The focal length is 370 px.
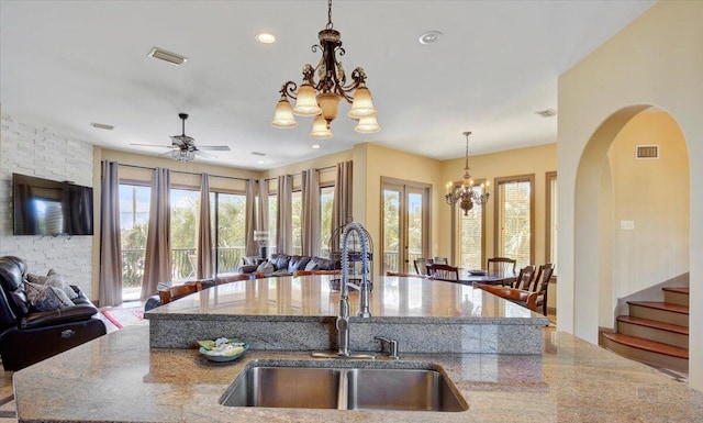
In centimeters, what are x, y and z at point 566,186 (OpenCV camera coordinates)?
(196, -23, 342)

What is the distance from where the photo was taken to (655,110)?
4434 mm

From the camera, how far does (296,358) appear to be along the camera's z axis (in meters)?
1.44

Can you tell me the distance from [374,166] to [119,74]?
3995 mm

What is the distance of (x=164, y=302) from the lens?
2.43 metres

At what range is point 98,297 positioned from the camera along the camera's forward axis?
22.2ft

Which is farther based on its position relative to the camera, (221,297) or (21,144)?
(21,144)

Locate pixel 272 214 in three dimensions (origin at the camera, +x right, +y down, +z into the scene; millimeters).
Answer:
(-1880, 79, 8961)

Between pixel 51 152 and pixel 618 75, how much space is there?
7334 millimetres

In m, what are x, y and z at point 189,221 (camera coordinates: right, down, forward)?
(-3.54, 0.22, 8.19)

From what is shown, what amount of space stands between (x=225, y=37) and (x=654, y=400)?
3.21 meters

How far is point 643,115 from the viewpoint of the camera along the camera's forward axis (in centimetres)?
457

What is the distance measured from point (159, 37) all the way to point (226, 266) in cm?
668

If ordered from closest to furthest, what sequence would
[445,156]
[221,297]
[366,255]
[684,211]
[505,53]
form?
[366,255] → [221,297] → [505,53] → [684,211] → [445,156]

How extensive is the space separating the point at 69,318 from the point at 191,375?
3396mm

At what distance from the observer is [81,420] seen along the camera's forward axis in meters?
0.96

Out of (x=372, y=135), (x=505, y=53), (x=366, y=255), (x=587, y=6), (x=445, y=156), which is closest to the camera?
(x=366, y=255)

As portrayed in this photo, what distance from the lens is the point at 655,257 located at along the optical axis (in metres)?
4.56

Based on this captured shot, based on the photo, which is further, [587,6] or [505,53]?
[505,53]

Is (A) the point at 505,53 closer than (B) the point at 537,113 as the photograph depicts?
Yes

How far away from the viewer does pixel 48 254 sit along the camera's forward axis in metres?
5.81

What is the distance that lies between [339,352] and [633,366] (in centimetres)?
108

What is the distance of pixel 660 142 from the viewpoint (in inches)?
181
